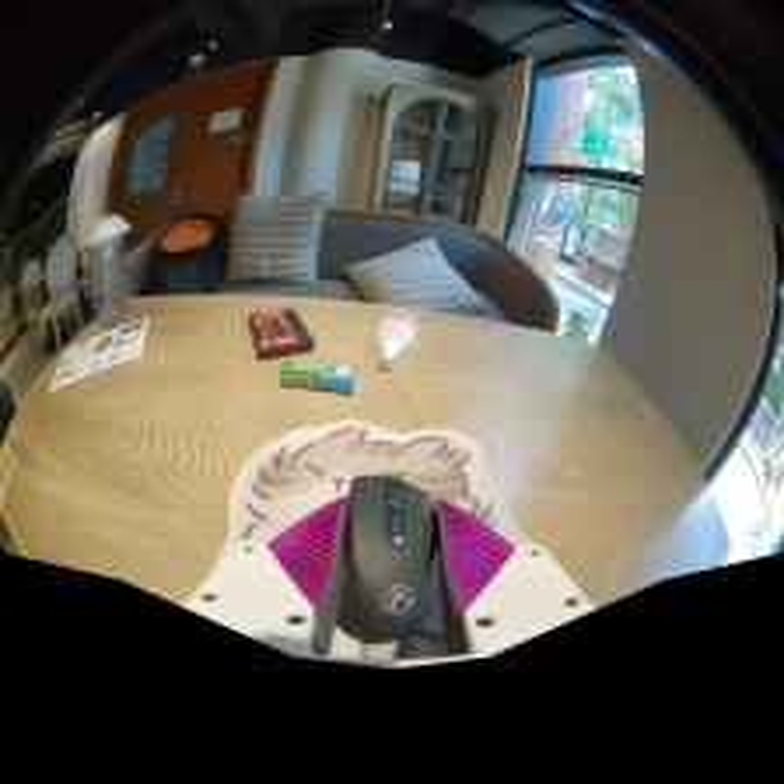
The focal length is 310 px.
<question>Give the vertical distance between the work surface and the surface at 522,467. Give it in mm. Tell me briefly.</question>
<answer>The surface at 522,467 is 0 millimeters above the work surface.</answer>
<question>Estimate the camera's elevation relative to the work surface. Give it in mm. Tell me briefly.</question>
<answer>The lens's height over the work surface is 213 millimeters.</answer>
